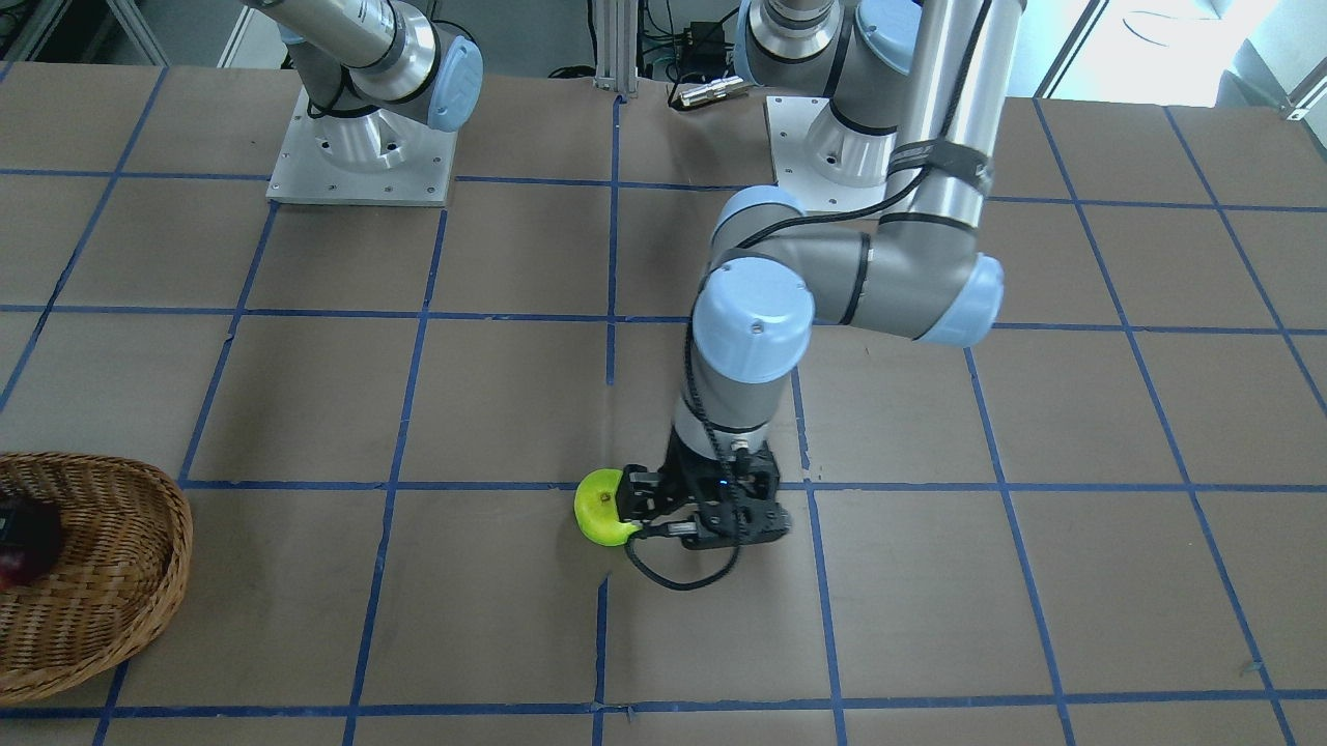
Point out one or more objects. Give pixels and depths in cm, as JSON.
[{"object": "aluminium frame post", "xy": [616, 21], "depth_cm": 108.8}, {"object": "silver metal cylinder", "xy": [715, 89], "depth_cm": 117.8}]
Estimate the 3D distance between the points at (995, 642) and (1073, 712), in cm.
9.5
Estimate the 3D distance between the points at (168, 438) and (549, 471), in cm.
45.4
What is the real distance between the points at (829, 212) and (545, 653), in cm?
72.4
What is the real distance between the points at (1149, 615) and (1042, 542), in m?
0.130
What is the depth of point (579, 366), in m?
0.937
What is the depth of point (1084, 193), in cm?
113.1
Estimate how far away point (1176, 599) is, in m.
0.820
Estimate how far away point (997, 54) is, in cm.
53.8
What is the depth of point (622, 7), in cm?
106.6
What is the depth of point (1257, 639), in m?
0.800
